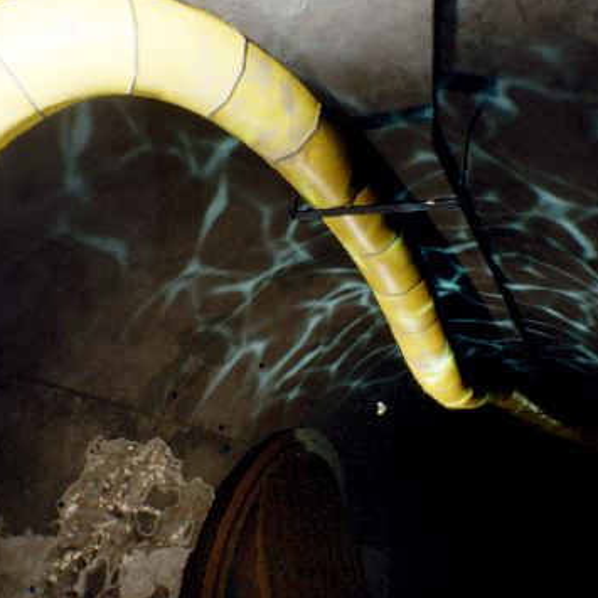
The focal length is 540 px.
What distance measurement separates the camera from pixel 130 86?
2142mm

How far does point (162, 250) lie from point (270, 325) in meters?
1.56

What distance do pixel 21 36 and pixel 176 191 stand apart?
5.74 ft

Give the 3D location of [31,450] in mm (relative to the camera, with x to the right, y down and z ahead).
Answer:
(-1820, 1018, 3802)

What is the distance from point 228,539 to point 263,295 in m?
2.40

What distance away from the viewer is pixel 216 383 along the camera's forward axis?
5125 millimetres

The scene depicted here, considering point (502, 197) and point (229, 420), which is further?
point (229, 420)

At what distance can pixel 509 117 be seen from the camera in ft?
8.46

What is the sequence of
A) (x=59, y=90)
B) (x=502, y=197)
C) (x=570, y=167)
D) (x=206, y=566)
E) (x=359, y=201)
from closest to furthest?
(x=59, y=90)
(x=570, y=167)
(x=359, y=201)
(x=502, y=197)
(x=206, y=566)

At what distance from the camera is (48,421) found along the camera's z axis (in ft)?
12.7

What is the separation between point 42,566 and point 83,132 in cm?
300

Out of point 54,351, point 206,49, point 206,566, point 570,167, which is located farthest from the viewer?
point 206,566

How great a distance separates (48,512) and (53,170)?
2.40 m

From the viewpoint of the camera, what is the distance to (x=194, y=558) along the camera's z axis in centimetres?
519

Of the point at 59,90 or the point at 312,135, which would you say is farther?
the point at 312,135

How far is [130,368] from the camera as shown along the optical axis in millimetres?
4321

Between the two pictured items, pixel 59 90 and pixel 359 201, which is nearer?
pixel 59 90

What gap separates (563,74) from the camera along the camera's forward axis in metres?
2.18

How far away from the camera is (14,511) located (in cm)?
375

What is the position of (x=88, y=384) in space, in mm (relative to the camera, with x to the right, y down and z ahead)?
(-1551, 620, 4077)

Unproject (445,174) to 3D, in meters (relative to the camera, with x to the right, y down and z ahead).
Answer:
(0.87, -0.74, 3.12)

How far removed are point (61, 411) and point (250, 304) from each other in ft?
5.52

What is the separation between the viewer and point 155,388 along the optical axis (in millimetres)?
4593
